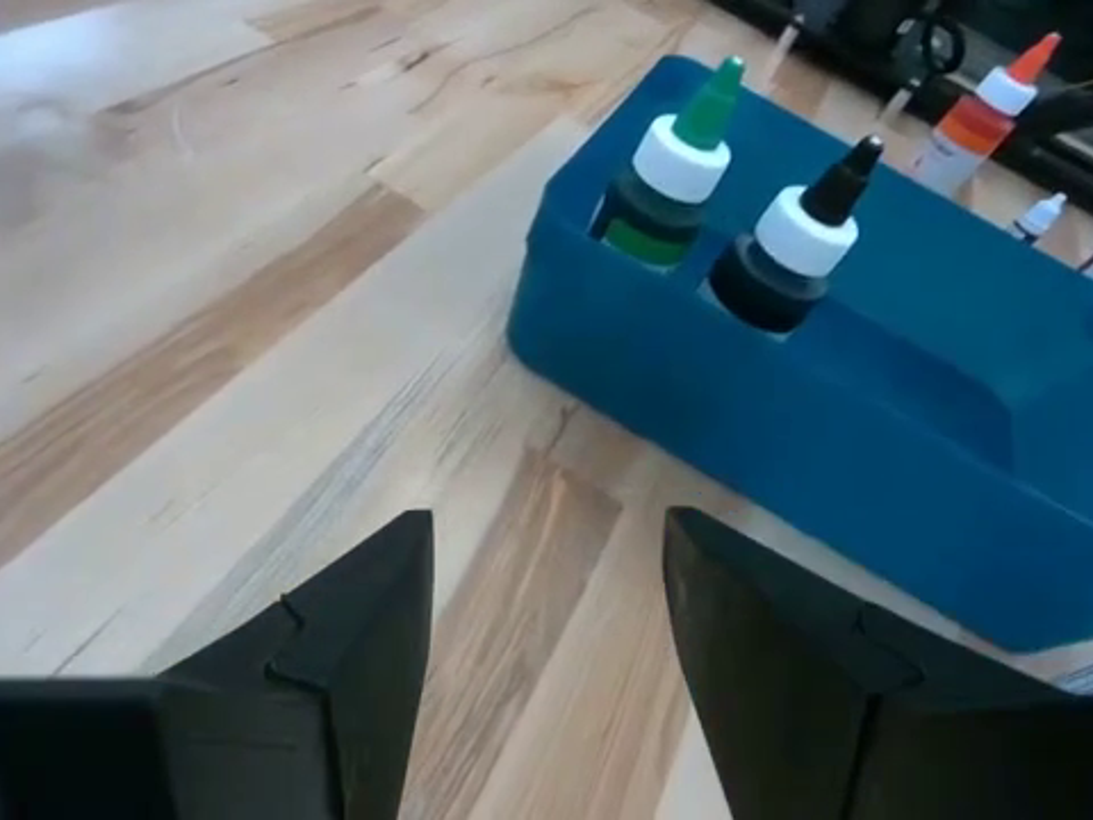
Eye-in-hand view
Prompt: Could you tell me whether the green-tipped bottle near 652,208 would fit into a gap 4 cm wide? True or false?
Response: true

Prompt: Compute the depth of the green-tipped bottle near 652,208 in camera coordinates. (Unit: centimetres)
Response: 23.0

Prompt: Estimate the true distance between the green-tipped bottle near 652,208 and the white cap near 681,169. (Unit: centimetres)
Response: 1.4

